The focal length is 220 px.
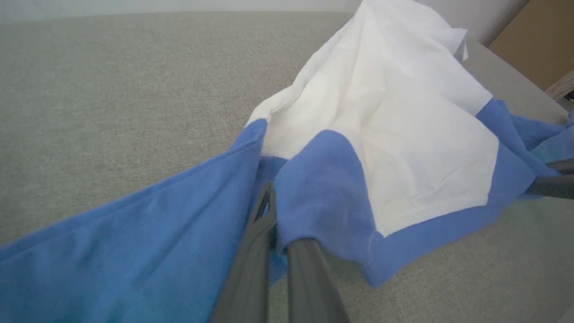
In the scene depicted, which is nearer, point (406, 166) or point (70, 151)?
point (70, 151)

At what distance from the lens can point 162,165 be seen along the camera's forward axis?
154 mm

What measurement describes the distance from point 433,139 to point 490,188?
0.204 ft

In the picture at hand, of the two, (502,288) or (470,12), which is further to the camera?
(470,12)

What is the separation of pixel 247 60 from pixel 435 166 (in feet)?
0.714

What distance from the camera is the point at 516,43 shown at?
0.715 m

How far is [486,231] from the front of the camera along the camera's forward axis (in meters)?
0.185

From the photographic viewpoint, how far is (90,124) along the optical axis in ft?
0.543

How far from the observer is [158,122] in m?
0.175

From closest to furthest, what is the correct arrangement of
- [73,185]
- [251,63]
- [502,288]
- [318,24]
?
[73,185] < [502,288] < [251,63] < [318,24]

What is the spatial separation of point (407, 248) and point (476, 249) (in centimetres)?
6.8

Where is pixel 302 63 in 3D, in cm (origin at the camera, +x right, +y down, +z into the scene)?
(2.0, -10.9, 26.3)

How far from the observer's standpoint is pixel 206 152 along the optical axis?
6.51 inches

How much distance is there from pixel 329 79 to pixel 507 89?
35.5 cm

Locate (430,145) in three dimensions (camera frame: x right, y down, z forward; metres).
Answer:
(0.131, -0.010, 0.199)

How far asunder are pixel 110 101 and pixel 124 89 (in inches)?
0.68

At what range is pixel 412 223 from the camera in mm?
174

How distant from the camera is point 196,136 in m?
0.173

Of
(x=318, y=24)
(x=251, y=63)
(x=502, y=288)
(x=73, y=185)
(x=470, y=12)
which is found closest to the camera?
(x=73, y=185)

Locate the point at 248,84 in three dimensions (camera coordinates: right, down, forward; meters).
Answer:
(-0.038, -0.072, 0.224)

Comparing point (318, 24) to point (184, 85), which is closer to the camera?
point (184, 85)

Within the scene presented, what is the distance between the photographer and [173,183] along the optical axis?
130mm

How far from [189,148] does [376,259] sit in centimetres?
15.4
